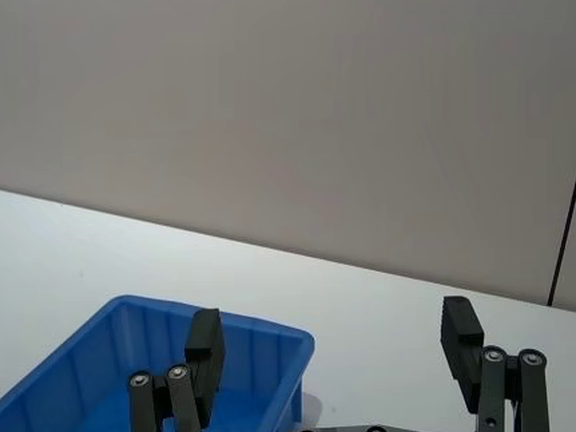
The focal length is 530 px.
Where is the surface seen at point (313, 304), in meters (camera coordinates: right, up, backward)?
(0.027, -0.093, -0.563)

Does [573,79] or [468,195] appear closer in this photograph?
[573,79]

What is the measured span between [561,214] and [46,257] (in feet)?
1.91

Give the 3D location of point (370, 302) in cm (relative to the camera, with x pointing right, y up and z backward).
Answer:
(8.9, -9.2, -56.3)

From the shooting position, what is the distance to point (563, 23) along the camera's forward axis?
0.45 meters

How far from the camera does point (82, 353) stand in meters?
0.41

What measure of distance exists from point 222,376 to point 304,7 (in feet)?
1.21

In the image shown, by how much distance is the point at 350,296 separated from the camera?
22.55 inches

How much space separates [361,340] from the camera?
51.1 cm

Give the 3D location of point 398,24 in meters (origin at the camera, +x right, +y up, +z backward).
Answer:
(0.110, 0.190, -0.506)

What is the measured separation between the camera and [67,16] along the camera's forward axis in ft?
2.15

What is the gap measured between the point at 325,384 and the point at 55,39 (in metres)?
0.54

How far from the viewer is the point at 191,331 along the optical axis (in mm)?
159

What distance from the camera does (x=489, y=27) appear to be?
1.550ft

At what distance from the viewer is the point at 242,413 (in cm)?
42.8

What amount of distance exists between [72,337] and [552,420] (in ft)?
1.25

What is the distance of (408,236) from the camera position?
23.43 inches

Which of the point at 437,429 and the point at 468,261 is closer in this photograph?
the point at 437,429

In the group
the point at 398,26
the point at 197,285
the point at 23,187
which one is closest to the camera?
the point at 398,26

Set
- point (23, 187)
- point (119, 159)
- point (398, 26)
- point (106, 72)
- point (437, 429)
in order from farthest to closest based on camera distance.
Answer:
point (23, 187) > point (119, 159) > point (106, 72) > point (398, 26) > point (437, 429)

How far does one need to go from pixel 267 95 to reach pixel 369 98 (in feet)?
0.39

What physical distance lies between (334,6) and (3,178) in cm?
58.8

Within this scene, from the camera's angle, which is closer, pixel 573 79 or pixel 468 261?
pixel 573 79
